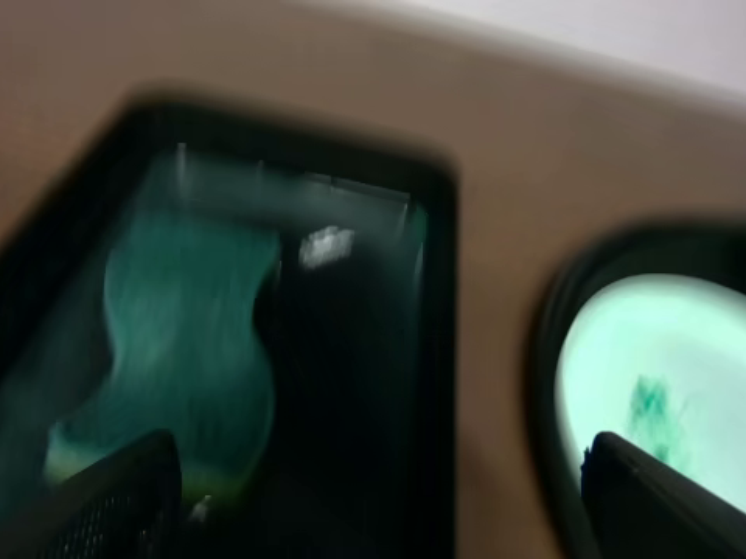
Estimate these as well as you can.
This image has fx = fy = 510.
Only counting the approach direction, the green sponge at <187, 385> is forward of the fingertip plane by 3.4 inches.
To line up with the white plate at <678, 347>, the gripper must shift right.
In the pointing direction, the distance still to close between the jaws and the white plate at <678, 347> is 7.1 inches.
For alignment with the green sponge at <187, 385>, the direction of travel is left.
